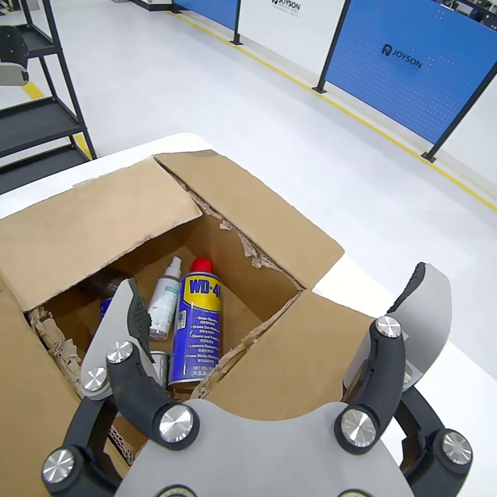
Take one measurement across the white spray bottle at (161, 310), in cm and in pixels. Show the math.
True size ≈ 13.1 cm
Endpoints: (156, 340), (172, 260)
Apparent size = √((172 − 156)² + (340 − 260)²) = 82 px
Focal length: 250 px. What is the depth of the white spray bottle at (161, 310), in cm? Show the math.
Distance from the camera = focal length × true size / apparent size = 250 × 13.1 / 82 = 39.9 cm
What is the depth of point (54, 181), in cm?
50.6
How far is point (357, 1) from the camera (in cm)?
207.7
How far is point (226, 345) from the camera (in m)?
0.395
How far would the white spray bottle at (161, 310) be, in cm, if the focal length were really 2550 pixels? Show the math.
Distance from the camera = focal length × true size / apparent size = 2550 × 13.1 / 82 = 407.4 cm
